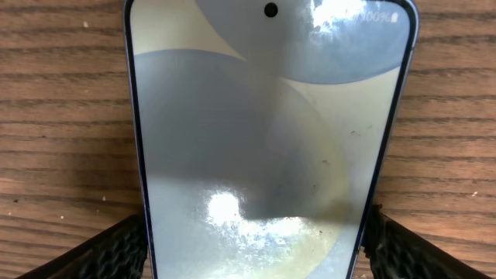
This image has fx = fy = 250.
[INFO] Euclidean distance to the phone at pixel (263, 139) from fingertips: 4.0 cm
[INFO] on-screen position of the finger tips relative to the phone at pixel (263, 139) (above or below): below
